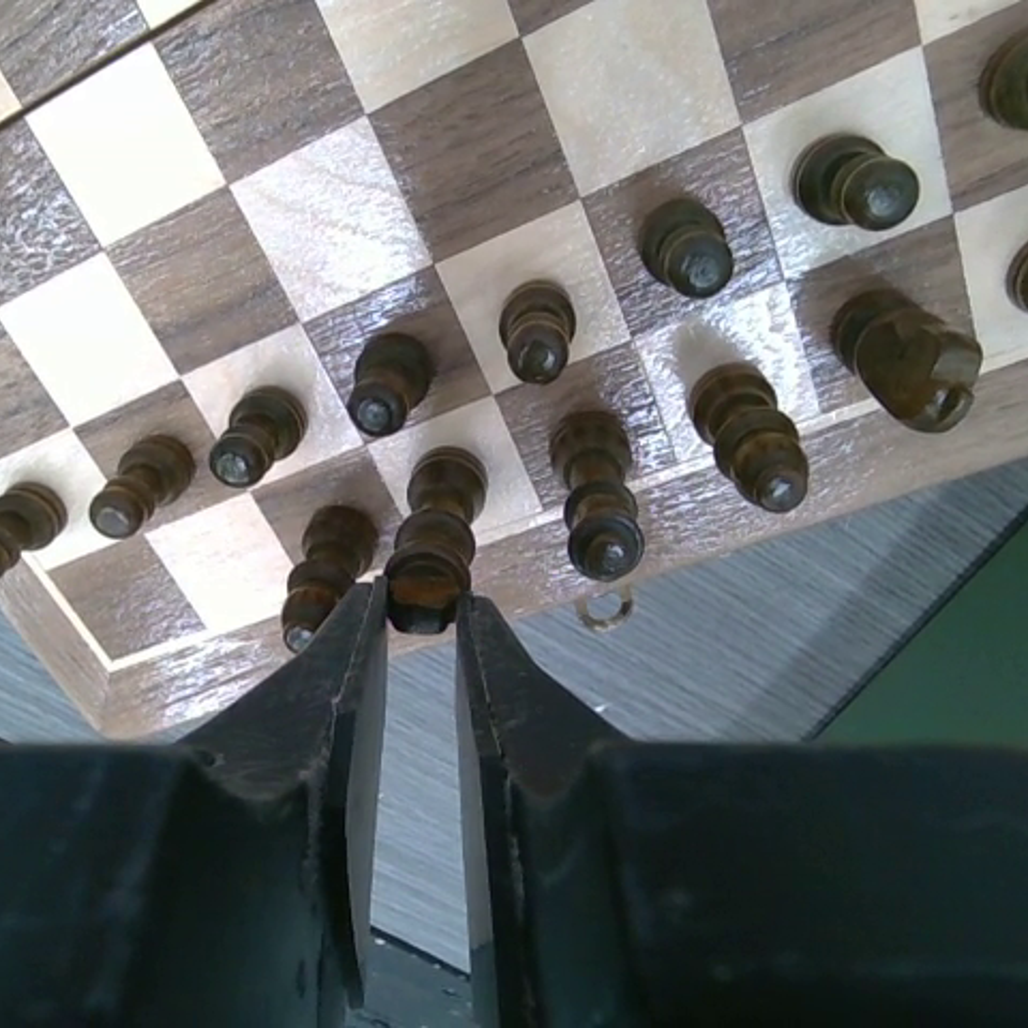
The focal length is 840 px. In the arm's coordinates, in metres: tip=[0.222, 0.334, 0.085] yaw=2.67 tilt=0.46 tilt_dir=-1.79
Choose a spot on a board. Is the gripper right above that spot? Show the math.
Board: at (288, 180)
Going straight down, the gripper lands at: (420, 614)
Error right in the picture ≈ -0.031 m
Error up in the picture ≈ 0.070 m
Picture right, in the arm's axes = (cos(yaw), sin(yaw)) = (cos(2.67), sin(2.67)) = (-0.891, 0.454)
Picture up, in the arm's axes = (-sin(yaw), cos(yaw)) = (-0.454, -0.891)
Move = error right · picture right + error up · picture up = -0.031 · (-0.891, 0.454) + 0.070 · (-0.454, -0.891) = (-0.004, -0.076) m
Goal = tip + move = (0.222, 0.334) + (-0.004, -0.076) = (0.218, 0.258) m
Distance to move = √((-0.004)² + (-0.076)²) = 0.076 m
Lined up (within 0.02 m)? 0.076 ≥ 0.02, so no
